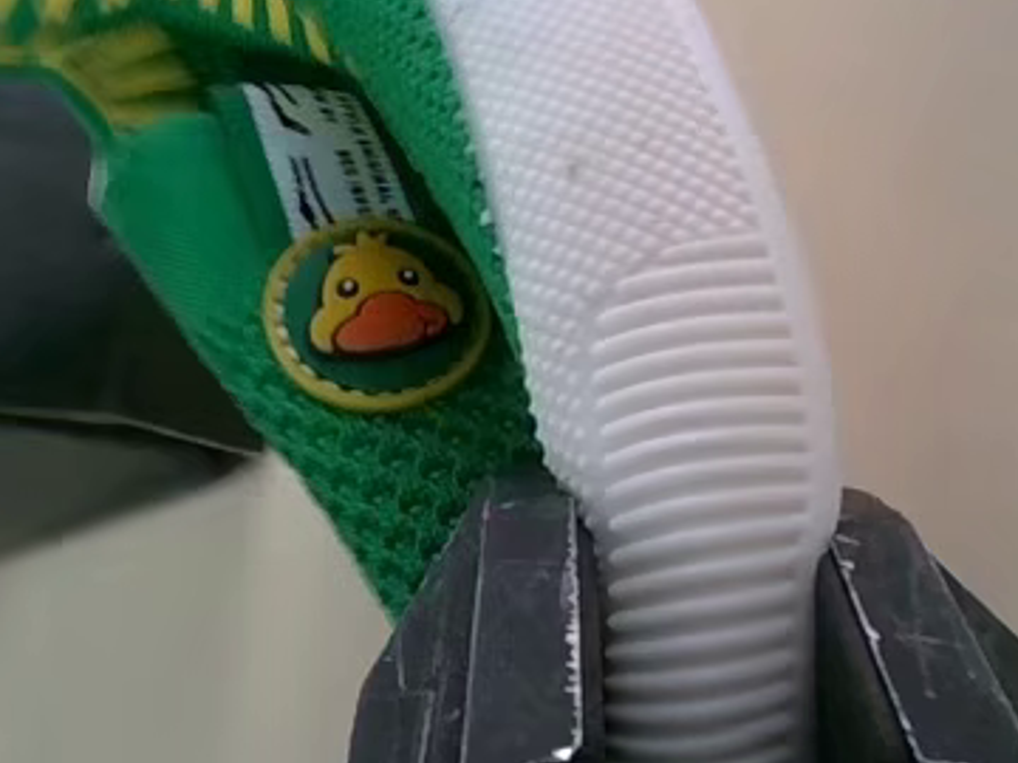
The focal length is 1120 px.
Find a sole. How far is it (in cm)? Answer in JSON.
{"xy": [677, 374], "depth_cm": 7.5}
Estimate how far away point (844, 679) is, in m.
0.068
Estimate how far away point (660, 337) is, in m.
0.076
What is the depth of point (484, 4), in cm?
9.1
